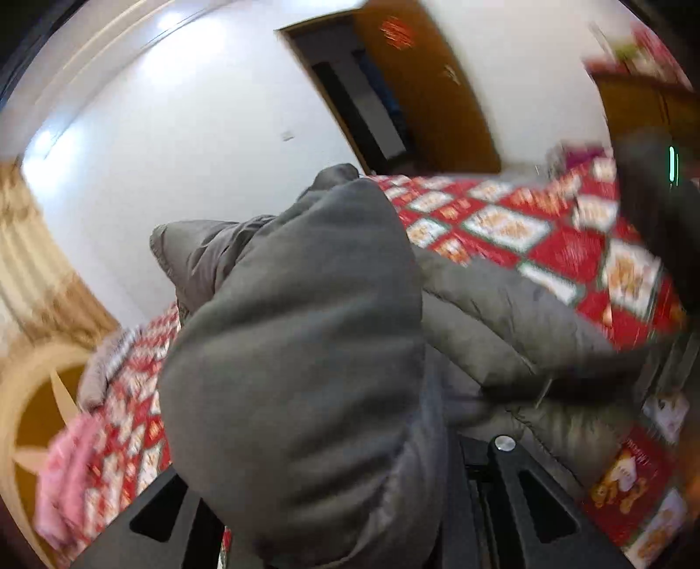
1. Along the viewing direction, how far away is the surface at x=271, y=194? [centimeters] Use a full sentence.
The surface at x=271, y=194 appears at a camera distance of 201.9 centimeters.
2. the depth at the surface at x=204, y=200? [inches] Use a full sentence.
Measured from the camera, the surface at x=204, y=200 is 72.0 inches away.
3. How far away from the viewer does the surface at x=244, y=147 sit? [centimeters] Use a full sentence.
Relative to the camera, the surface at x=244, y=147 sits at a depth of 178.4 centimeters.
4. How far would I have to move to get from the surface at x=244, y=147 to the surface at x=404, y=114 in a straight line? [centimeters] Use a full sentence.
In the real scene, the surface at x=244, y=147 and the surface at x=404, y=114 are separated by 161.2 centimeters, point to point.
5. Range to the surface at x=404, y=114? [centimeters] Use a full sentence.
Looking through the camera, the surface at x=404, y=114 is about 223.8 centimeters away.
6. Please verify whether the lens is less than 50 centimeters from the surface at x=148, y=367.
no
